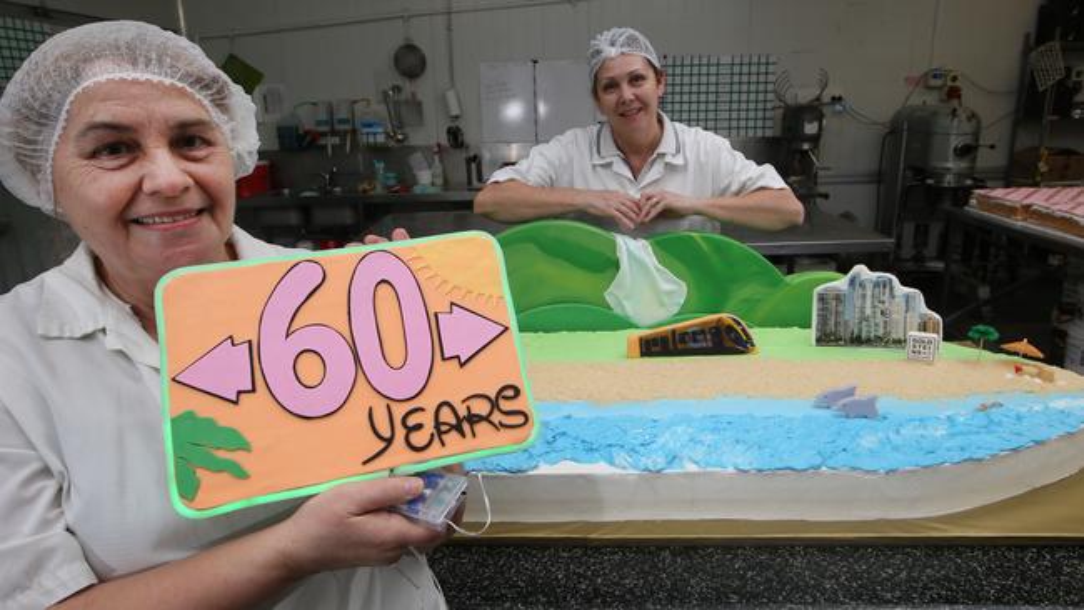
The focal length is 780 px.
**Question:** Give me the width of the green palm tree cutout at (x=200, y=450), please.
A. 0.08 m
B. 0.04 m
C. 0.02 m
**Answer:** A

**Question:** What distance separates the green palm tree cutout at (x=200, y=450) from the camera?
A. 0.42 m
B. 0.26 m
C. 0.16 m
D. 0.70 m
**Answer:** D

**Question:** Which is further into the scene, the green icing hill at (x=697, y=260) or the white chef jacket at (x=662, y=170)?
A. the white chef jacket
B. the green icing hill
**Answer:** A

